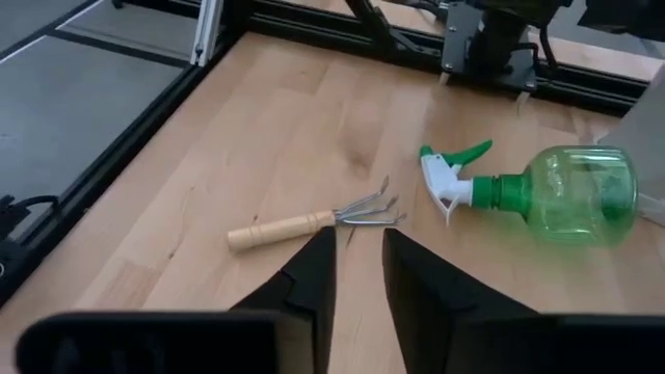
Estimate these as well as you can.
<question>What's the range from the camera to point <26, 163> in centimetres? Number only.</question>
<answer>131.9</answer>
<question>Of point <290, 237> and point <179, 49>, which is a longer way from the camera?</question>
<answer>point <179, 49></answer>
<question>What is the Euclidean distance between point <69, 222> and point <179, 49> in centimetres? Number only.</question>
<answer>189.5</answer>
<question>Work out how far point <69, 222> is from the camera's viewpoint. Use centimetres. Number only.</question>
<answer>28.8</answer>
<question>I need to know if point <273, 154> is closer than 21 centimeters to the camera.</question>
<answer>no</answer>
